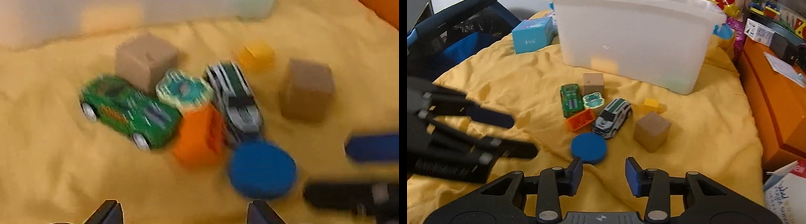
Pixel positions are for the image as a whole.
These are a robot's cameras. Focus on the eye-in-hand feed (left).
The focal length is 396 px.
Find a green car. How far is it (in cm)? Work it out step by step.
Pixel: (130, 110)
Opposite edges: (118, 131), (141, 90)
Size in the image = √((141 − 118)² + (131 − 90)²) = 47 px
Actual size ≈ 2.8 cm
Depth = focal length × actual size / size in the image = 396 × 2.8 / 47 = 23.6 cm
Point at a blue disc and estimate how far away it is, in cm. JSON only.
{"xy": [261, 169], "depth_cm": 21.5}
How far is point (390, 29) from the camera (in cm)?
33.7
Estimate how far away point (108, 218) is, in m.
0.12
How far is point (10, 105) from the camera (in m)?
0.23
